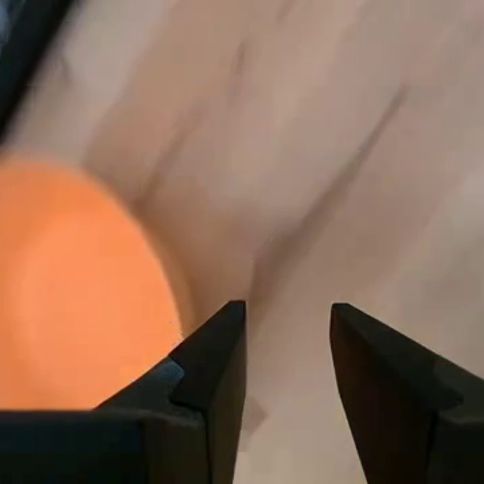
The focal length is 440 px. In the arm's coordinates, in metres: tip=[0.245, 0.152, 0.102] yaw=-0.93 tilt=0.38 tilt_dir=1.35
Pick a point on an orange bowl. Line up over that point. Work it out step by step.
Orange bowl: at (35, 288)
Going straight down, the gripper lands at: (328, 271)
Offset right in the picture ≈ -0.174 m
Offset up in the picture ≈ -0.016 m
Picture right, in the arm's axes = (cos(yaw), sin(yaw)) = (cos(-0.93), sin(-0.93)) = (0.598, -0.802)
Picture up, in the arm's axes = (-sin(yaw), cos(yaw)) = (0.802, 0.598)
Move = offset right × picture right + offset up × picture up = -0.174 × (0.598, -0.802) + (-0.016) × (0.802, 0.598) = (-0.117, 0.130) m
Target = tip + move = (0.245, 0.152) + (-0.117, 0.130) = (0.128, 0.282) m
Length of the move = √((-0.117)² + 0.130²) = 0.175 m
Lined up before the move (within 0.02 m)? 0.175 ≥ 0.02, so no
